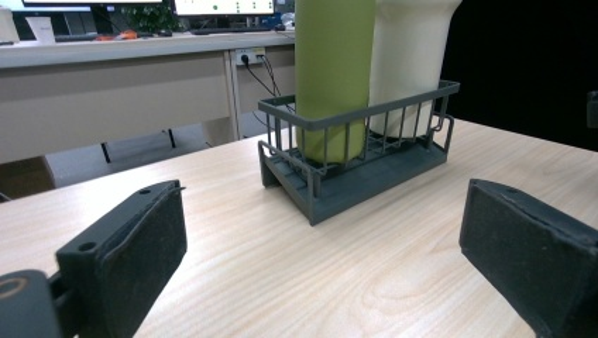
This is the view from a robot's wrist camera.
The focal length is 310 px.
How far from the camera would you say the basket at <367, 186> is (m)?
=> Roughly 0.326 metres from the viewpoint.
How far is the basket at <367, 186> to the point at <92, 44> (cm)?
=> It comes to 143.2 centimetres.
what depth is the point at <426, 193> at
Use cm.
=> The depth is 34.2 centimetres.
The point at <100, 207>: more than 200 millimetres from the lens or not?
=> Yes
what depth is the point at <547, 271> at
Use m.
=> Roughly 0.066 metres from the viewpoint.
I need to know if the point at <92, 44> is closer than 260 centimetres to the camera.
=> Yes
